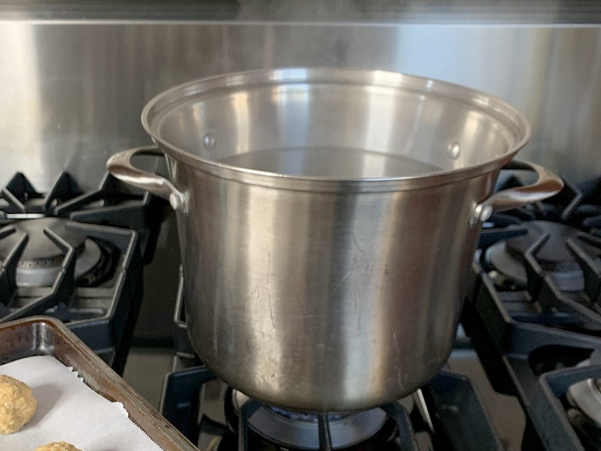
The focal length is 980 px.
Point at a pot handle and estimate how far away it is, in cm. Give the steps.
Location: (519, 192)
Opposite edges: (473, 215), (554, 174)
Apparent size = sqrt((554 - 473)**2 + (215 - 174)**2) = 91 px
Real size ~ 5.6 cm
Depth = focal length * real size / apparent size = 980 * 5.6 / 91 = 60.3 cm
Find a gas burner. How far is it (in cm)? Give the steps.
Location: (308, 425)
Opposite edges: (237, 416), (377, 430)
Apparent size = sqrt((377 - 237)**2 + (430 - 416)**2) = 141 px
Real size ~ 9.4 cm
Depth = focal length * real size / apparent size = 980 * 9.4 / 141 = 65.3 cm
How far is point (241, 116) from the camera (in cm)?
72.2
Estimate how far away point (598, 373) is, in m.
0.661
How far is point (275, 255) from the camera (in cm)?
56.3
